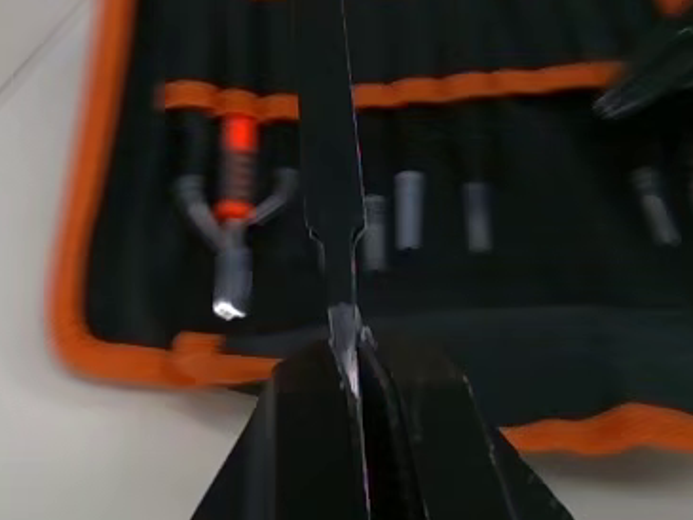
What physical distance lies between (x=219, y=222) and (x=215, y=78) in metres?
0.057

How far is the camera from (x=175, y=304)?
21.0 cm

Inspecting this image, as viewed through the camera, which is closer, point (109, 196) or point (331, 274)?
point (331, 274)

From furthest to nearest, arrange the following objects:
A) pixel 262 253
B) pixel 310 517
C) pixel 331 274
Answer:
pixel 262 253, pixel 331 274, pixel 310 517

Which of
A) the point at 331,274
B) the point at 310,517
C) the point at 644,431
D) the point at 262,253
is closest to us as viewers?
the point at 310,517

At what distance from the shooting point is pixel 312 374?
0.081 meters

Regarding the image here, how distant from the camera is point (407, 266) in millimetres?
215

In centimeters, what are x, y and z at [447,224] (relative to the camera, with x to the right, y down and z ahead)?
(2.9, -1.0, 22.3)

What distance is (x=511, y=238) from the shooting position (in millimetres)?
220

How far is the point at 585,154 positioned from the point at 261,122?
0.339 ft

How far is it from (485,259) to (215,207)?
0.268ft

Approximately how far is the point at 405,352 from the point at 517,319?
0.376ft

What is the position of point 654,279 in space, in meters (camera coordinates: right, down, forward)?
(0.084, 0.006, 0.212)

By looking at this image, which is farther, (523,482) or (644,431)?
(644,431)

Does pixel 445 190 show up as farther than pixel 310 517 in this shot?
Yes

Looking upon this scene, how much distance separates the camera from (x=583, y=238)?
220 mm

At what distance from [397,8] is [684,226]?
12.7 cm

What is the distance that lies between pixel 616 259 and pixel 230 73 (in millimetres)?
139

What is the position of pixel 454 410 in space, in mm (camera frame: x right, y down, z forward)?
(10, 15, 74)

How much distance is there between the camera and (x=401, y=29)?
0.272m

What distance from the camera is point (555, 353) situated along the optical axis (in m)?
0.185

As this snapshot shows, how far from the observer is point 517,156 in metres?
0.238

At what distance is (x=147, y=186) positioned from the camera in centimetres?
23.0
